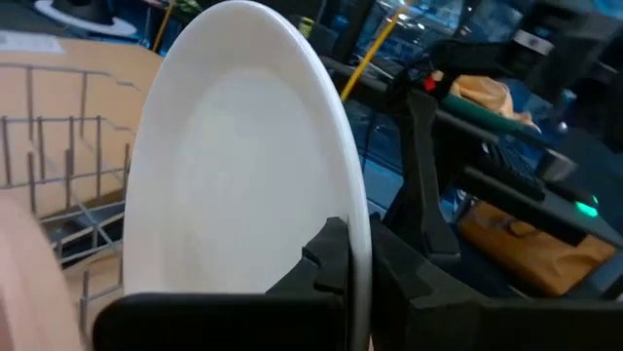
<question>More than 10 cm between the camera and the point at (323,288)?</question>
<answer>no</answer>
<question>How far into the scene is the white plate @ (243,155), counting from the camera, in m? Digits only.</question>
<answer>0.163</answer>
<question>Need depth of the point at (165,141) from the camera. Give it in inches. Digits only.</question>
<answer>8.0</answer>
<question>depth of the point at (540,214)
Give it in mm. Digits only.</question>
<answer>661</answer>
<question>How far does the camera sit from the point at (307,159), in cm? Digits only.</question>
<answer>12.8</answer>
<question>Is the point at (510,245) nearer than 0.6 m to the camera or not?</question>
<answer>no</answer>
